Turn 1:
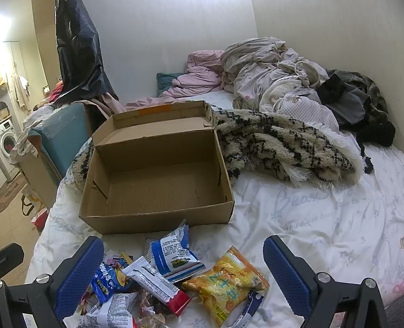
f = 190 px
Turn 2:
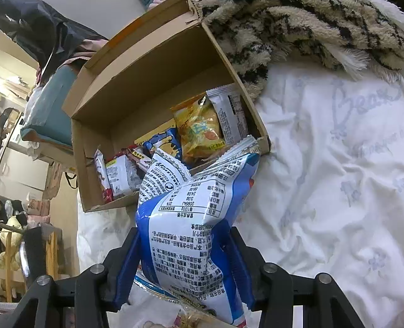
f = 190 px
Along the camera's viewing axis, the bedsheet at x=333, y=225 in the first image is 0.300 m out.
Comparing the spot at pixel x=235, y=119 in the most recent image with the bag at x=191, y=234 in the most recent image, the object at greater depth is the spot at pixel x=235, y=119 in the most recent image.
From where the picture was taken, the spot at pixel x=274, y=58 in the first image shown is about 1.046 m away.
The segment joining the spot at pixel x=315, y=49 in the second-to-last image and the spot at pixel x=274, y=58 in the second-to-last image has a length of 0.315 m.
